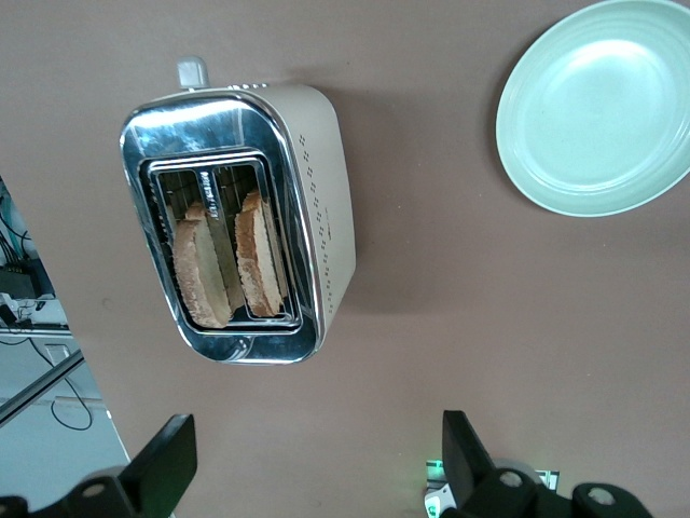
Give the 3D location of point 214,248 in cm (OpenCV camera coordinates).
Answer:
(-11.6, -1.3, 36.1)

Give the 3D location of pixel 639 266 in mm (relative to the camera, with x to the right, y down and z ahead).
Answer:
(335, 3, 477)

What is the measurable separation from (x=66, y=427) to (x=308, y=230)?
2630 millimetres

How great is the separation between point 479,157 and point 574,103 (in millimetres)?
103

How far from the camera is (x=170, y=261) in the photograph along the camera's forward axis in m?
0.38

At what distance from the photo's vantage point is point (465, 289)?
532 millimetres

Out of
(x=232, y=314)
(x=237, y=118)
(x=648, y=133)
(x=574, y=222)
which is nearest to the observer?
(x=237, y=118)

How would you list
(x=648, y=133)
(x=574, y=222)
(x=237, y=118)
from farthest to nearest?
(x=574, y=222)
(x=648, y=133)
(x=237, y=118)

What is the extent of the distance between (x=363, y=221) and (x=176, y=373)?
16.73 inches

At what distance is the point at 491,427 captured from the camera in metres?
0.62

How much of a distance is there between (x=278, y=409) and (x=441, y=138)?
48.9 cm

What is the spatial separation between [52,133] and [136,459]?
590 mm

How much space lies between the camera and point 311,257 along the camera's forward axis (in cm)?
35.4

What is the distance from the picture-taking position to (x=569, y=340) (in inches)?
20.95

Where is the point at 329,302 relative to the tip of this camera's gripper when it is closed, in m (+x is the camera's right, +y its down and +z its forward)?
(-0.008, -0.025, 0.235)

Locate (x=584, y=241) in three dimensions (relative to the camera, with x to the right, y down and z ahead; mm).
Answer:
(272, -26, 477)

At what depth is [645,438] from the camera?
57.2 centimetres

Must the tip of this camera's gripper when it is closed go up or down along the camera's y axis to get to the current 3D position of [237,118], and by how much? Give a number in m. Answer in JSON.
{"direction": "up", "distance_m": 0.170}

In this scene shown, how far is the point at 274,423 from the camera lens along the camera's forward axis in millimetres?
701

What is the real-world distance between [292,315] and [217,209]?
0.11 meters

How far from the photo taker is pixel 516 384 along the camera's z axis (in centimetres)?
57.6

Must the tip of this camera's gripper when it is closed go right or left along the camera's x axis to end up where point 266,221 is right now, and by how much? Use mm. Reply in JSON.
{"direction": "left", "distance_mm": 56}

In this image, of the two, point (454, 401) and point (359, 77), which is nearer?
point (359, 77)

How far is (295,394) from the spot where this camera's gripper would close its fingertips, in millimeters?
525

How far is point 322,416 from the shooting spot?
26.44 inches

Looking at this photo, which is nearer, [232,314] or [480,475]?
[480,475]

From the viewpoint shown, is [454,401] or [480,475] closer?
[480,475]
